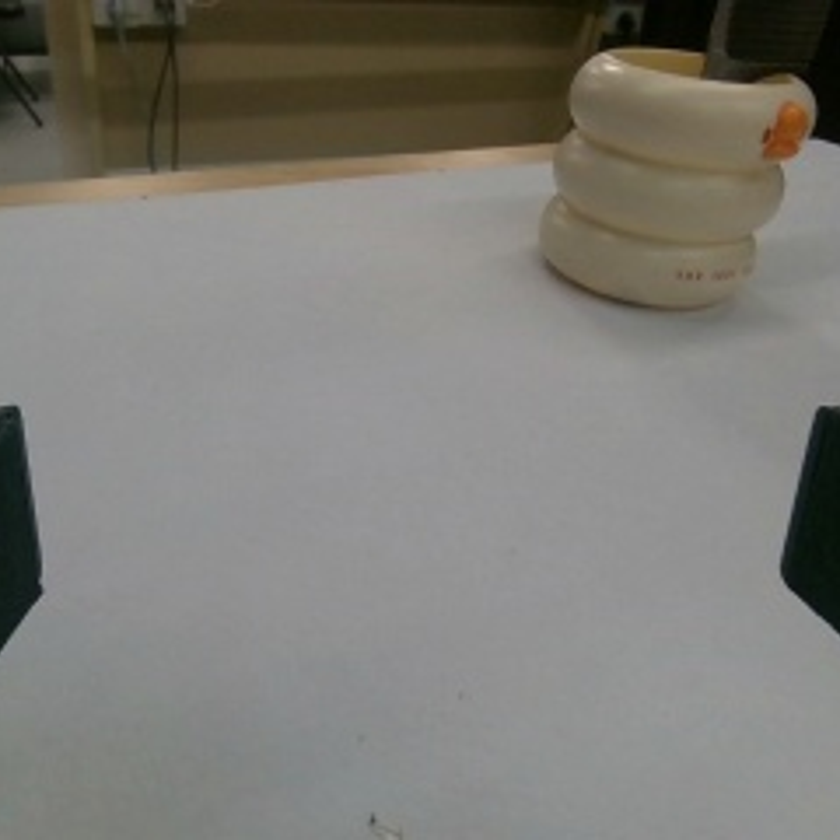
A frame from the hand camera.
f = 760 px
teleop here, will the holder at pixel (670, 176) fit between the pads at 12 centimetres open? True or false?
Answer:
True
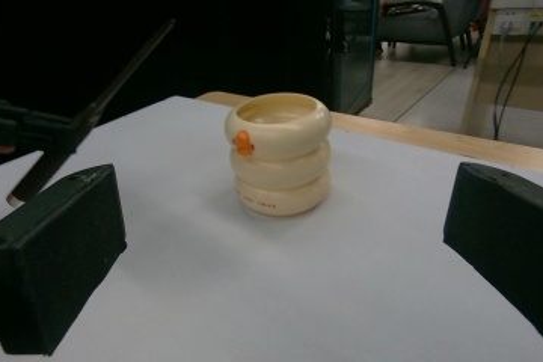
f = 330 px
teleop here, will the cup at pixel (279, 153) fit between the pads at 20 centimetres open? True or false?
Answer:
True
